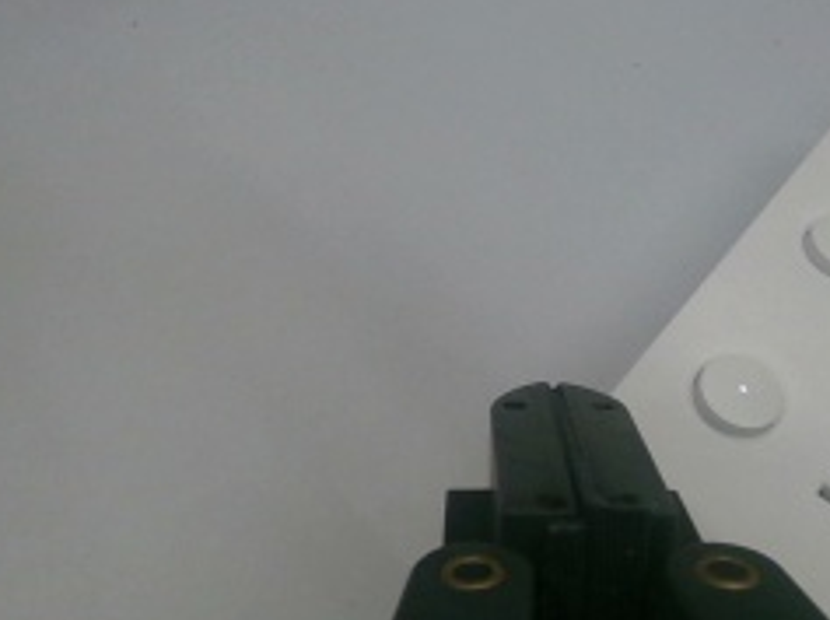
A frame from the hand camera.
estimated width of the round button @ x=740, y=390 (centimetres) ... 1.6
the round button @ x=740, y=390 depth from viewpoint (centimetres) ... 13.0
